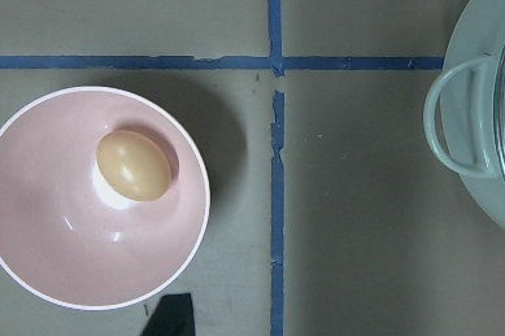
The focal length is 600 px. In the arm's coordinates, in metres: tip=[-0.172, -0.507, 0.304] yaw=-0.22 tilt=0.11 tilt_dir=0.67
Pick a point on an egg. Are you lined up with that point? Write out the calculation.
Egg: at (134, 164)
Going straight down, the gripper lands at: (320, 153)
Error right in the image ≈ -0.132 m
Error up in the image ≈ 0.001 m
Image right, in the arm's axes = (cos(yaw), sin(yaw)) = (cos(-0.22), sin(-0.22)) = (0.976, -0.218)
Image up, in the arm's axes = (-sin(yaw), cos(yaw)) = (0.218, 0.976)
Move = error right · image right + error up · image up = -0.132 · (0.976, -0.218) + 0.001 · (0.218, 0.976) = (-0.129, 0.030) m
New position = tip + move = (-0.172, -0.507) + (-0.129, 0.030) = (-0.301, -0.477) m
Length of the move = √((-0.129)² + 0.030²) = 0.132 m
Lined up (within 0.02 m)? 0.132 ≥ 0.02, so no
